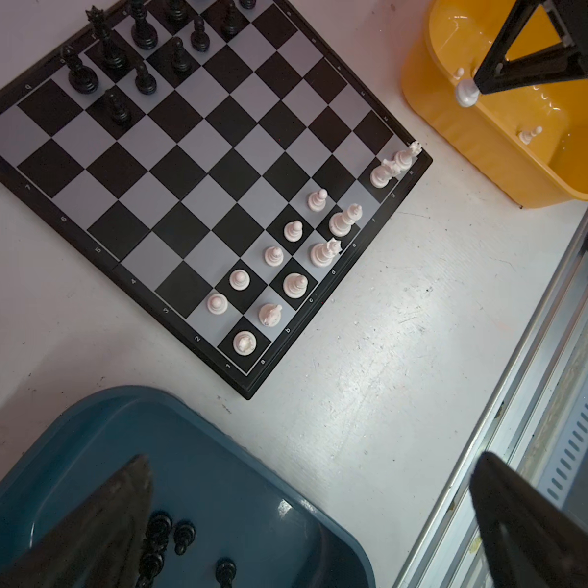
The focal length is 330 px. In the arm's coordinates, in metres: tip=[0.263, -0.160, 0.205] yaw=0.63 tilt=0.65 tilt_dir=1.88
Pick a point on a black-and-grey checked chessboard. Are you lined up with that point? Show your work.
Black-and-grey checked chessboard: at (171, 194)
Where the gripper would land if lowered vertically: (253, 388)
Error right in the picture ≈ -0.069 m
Error up in the picture ≈ 0.146 m
Picture right, in the arm's axes = (cos(yaw), sin(yaw)) = (cos(0.63), sin(0.63)) = (0.808, 0.589)
Picture up, in the arm's axes = (-sin(yaw), cos(yaw)) = (-0.589, 0.808)
Move = error right × picture right + error up × picture up = -0.069 × (0.808, 0.589) + 0.146 × (-0.589, 0.808) = (-0.142, 0.077) m
New position = tip + move = (0.263, -0.160) + (-0.142, 0.077) = (0.121, -0.083) m
Length of the move = √((-0.142)² + 0.077²) = 0.162 m
Lined up (within 0.02 m)? 0.162 ≥ 0.02, so no
